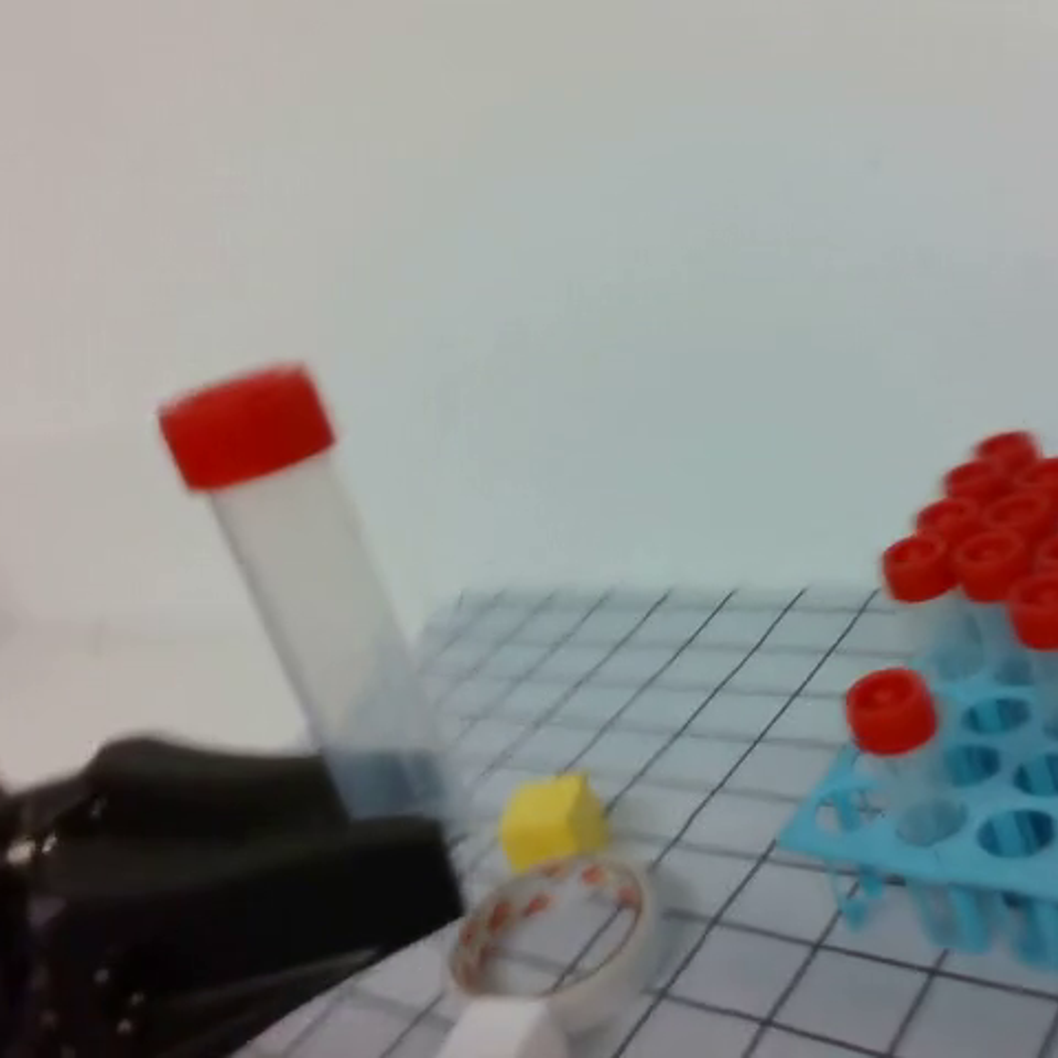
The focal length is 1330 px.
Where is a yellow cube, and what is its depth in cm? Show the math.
Location: (554, 816)
Edges: (501, 833), (601, 806)
Span in pixels = sqrt((601 - 501)^2 + (833 - 806)^2) = 104 px
Physical span ≈ 4.6 cm
Distance from the camera = focal length * physical span / span in pixels = 1330 * 4.6 / 104 = 58.8 cm
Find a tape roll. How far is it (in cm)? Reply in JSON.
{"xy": [589, 1001], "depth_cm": 49.0}
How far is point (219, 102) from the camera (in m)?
0.780
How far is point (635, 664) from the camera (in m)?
0.730
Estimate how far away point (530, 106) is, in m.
0.680
